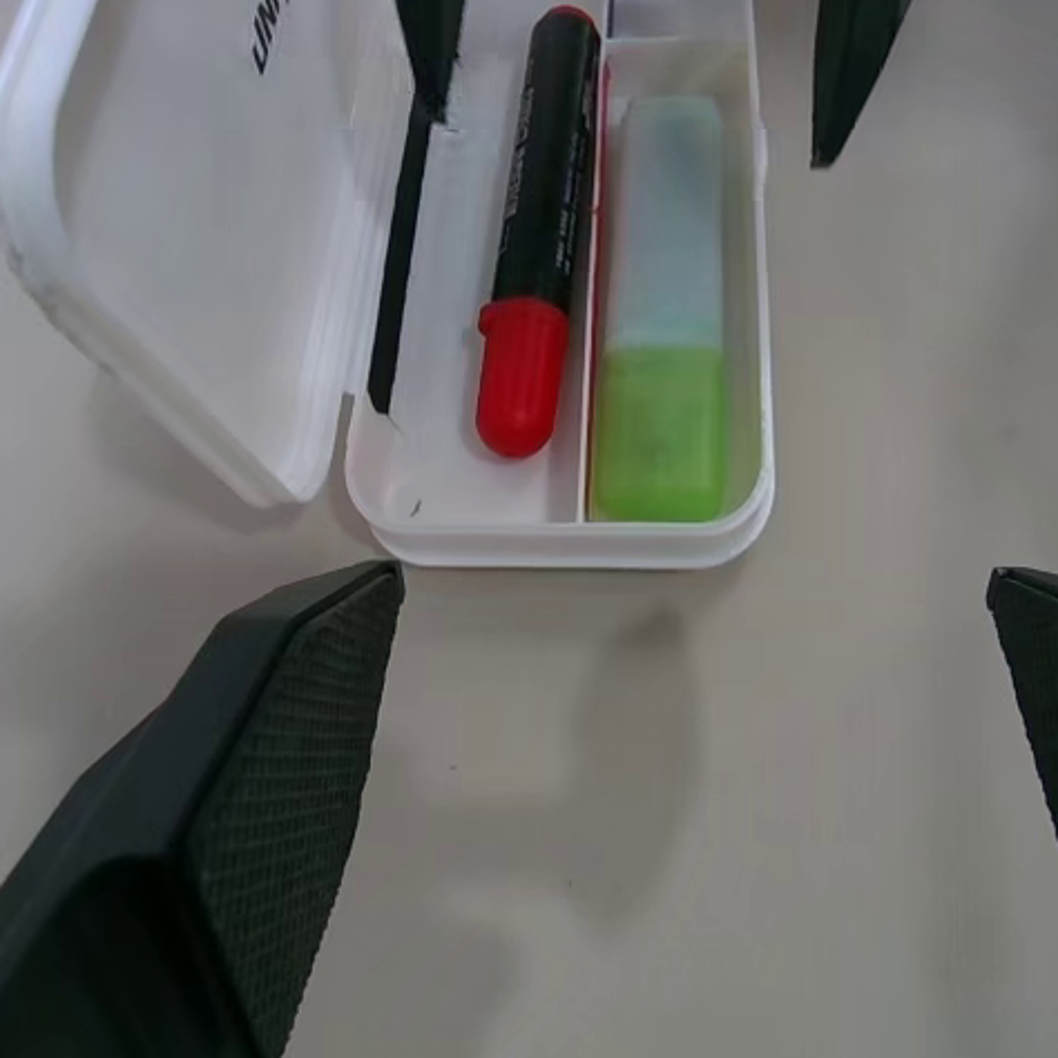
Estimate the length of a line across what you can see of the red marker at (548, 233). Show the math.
Physical span ≈ 2.0 cm
Opposite edges: (503, 226), (586, 240)
Apparent span = sqrt((586 - 503)^2 + (240 - 226)^2) = 84 px
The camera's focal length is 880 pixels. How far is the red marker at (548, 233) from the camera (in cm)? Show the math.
Distance = focal length * physical span / apparent span = 880 * 2.0 / 84 = 21.0 cm
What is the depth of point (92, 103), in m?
0.109
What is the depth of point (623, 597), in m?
0.182
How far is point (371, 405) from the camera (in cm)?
18.2
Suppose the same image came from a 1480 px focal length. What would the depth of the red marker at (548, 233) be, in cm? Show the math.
Distance = focal length * physical span / apparent span = 1480 * 2.0 / 84 = 35.2 cm
